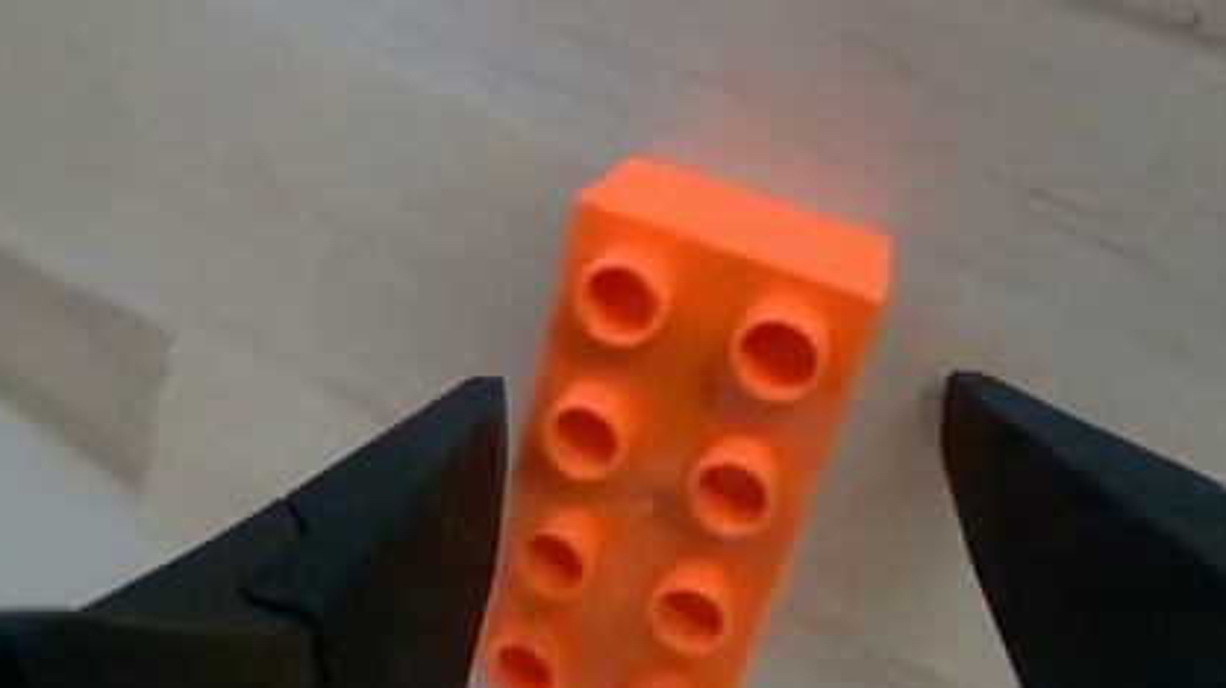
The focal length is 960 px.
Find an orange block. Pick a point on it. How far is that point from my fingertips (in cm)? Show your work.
Where the fingertips would meet: at (739, 412), depth: about 10.9 cm
Orange block: at (724, 289), depth: about 9.3 cm
Ahead = object depth - fingertip depth = 9.3 - 10.9 = -1.6 cm
Right of the fingertips: about -0.3 cm
Down from the fingertips: about -1.5 cm
Straight-line distance = sqrt(ahead^2 + right^2 + down^2) = sqrt((-1.6)^2 + (-0.3)^2 + (-1.5)^2) = 2.2 cm
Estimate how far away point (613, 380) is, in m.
0.10
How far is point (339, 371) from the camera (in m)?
0.14
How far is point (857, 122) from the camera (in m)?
0.10
